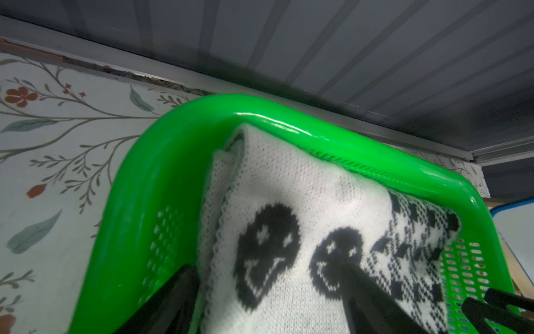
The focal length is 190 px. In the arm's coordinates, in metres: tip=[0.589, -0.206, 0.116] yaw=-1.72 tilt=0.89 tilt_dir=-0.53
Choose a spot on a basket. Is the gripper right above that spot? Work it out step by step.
Basket: pixel (145, 244)
Where the gripper would land: (255, 268)
Offset right in the picture: about -0.056 m
Offset up in the picture: about 0.014 m
Picture right, in the arm's axes = (cos(yaw), sin(yaw)) = (cos(-1.72), sin(-1.72)) = (-0.149, -0.989)
Picture up, in the arm's axes = (-sin(yaw), cos(yaw)) = (0.989, -0.149)
Move = offset right * picture right + offset up * picture up = -0.056 * (-0.149, -0.989) + 0.014 * (0.989, -0.149) = (0.022, 0.053) m
New position = tip + move = (0.589, -0.206) + (0.022, 0.053) = (0.611, -0.153) m
Length of the move = sqrt(0.022^2 + 0.053^2) = 0.057 m
Lined up (within 0.02 m)? 0.057 >= 0.02, so no
